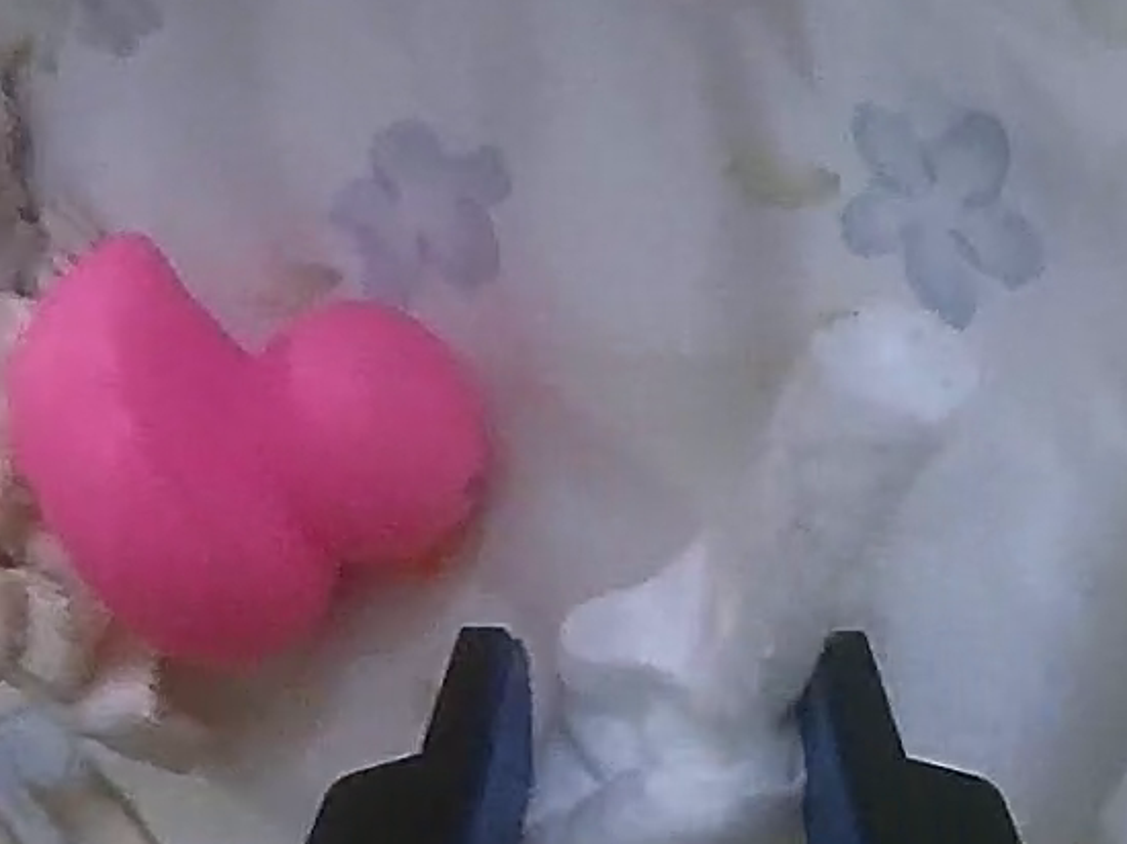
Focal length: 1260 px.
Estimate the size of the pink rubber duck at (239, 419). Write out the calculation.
Real size ≈ 4.2 cm
Edge pixels: (131, 239), (338, 583)
Apparent size = √((338 − 131)² + (583 − 239)²) = 401 px
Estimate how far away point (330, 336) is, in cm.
12.7
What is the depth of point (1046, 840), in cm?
12.1
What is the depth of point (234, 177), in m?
0.150
